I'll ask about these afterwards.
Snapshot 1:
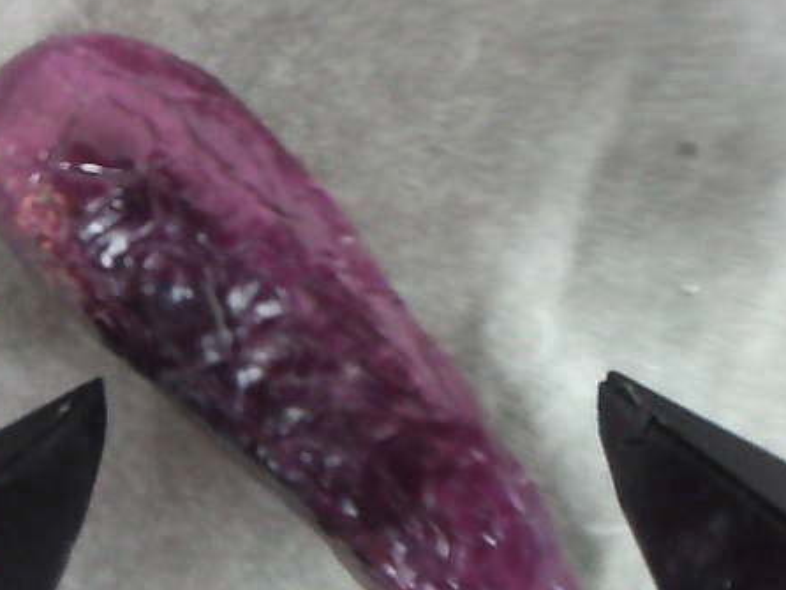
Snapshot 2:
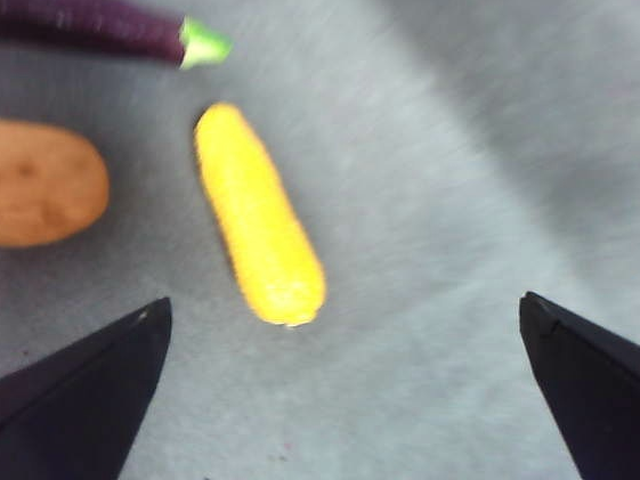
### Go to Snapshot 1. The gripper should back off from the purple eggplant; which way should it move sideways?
Right

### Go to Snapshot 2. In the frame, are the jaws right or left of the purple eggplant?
Right

